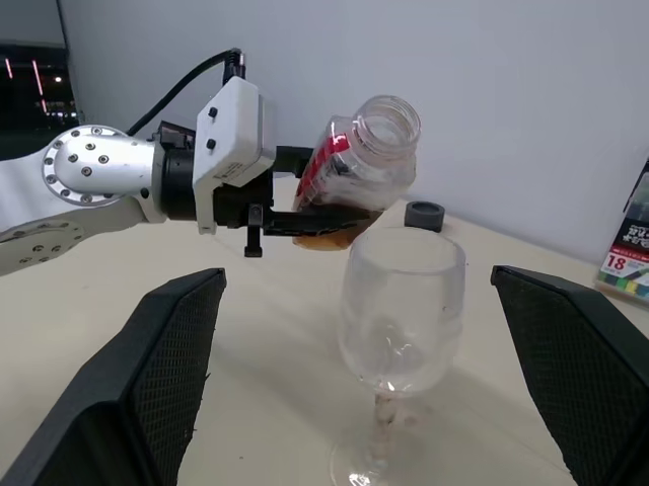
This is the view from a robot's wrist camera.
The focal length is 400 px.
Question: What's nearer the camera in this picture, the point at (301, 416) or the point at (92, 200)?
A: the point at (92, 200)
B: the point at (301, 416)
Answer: A

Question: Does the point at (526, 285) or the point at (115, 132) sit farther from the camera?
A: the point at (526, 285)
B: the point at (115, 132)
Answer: B

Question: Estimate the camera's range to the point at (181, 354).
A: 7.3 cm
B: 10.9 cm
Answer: A

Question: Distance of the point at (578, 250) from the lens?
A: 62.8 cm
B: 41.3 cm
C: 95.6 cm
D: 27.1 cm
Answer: A

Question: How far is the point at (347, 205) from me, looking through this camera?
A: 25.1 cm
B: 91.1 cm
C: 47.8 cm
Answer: A

